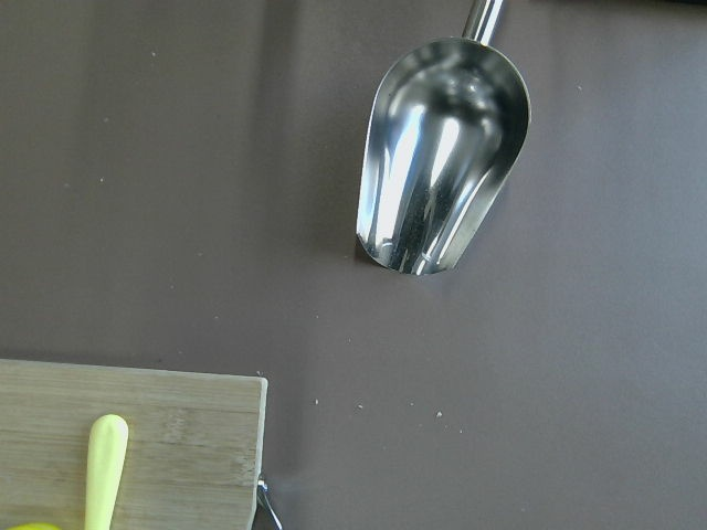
[request] Give me the range from the camera to pixel [72, 455].
[reply] 31.4 centimetres
[request] How far is pixel [541, 225] from me, looking through this camera?
[reply] 34.9 centimetres
[request] What depth would a depth sensor at the camera report for pixel [407, 372]?
[reply] 33.9 centimetres
[request] How far away from the viewer does pixel [51, 102] sit?
[reply] 35.5 centimetres
[request] What distance separates pixel [283, 254] from the camera?
[reply] 34.6 centimetres
[request] How far back from the lens is pixel [383, 189]?
[reply] 32.8 centimetres
[request] Depth estimate for pixel [593, 218], please.
[reply] 35.0 centimetres
